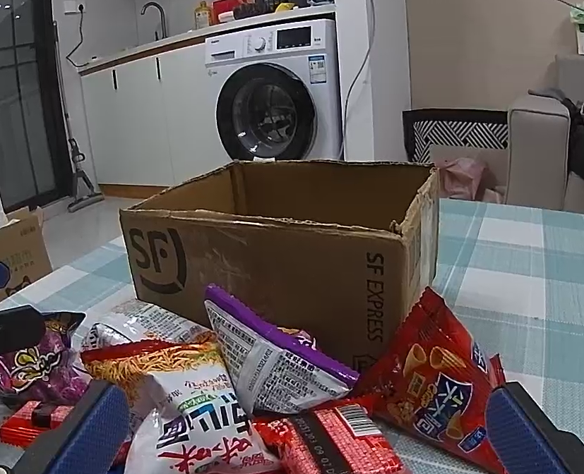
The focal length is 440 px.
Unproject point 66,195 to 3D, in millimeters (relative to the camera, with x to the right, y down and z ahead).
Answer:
(-1779, -348, 3084)

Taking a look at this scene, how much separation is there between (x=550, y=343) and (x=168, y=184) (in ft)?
9.108

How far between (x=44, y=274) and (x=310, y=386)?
172.7 centimetres

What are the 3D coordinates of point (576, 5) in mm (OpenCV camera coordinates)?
(1670, -1427, 1910)

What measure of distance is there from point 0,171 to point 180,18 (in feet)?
6.027

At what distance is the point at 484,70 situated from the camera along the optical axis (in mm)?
2376

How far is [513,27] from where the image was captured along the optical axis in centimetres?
218.2

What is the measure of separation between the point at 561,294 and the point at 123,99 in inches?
118.89

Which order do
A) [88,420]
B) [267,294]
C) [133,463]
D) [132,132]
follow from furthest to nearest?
1. [132,132]
2. [267,294]
3. [133,463]
4. [88,420]

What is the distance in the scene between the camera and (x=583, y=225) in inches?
19.84

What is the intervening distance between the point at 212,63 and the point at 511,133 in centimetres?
153.8

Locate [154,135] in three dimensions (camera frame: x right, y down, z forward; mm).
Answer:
(-914, -680, 2736)

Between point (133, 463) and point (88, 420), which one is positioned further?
point (133, 463)

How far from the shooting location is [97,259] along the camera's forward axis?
0.549m

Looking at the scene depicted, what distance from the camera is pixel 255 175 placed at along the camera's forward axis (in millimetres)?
445

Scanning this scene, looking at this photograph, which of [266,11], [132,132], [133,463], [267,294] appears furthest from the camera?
[132,132]

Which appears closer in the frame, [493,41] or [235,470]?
[235,470]

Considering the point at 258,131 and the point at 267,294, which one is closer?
the point at 267,294

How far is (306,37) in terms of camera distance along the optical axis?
6.217 feet

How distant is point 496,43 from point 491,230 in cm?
235.3

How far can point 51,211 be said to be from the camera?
116.41 inches

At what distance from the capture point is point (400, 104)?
245.3 cm

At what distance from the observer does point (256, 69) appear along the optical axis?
2028mm
